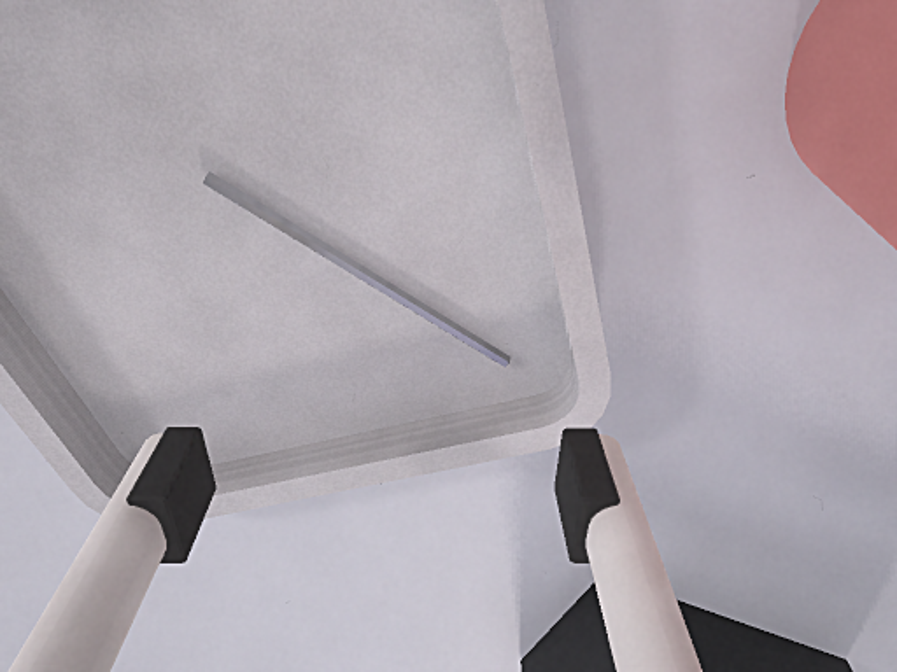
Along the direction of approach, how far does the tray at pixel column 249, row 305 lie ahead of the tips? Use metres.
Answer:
Approx. 0.040 m
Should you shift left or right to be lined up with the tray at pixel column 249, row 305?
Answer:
Left
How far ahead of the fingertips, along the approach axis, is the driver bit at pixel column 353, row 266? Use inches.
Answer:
Approx. 1.4 in
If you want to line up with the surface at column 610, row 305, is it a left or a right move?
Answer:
Right
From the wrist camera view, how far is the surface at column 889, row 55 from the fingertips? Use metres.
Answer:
Approx. 0.105 m
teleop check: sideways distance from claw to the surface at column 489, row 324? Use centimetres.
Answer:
Right by 2.3 cm
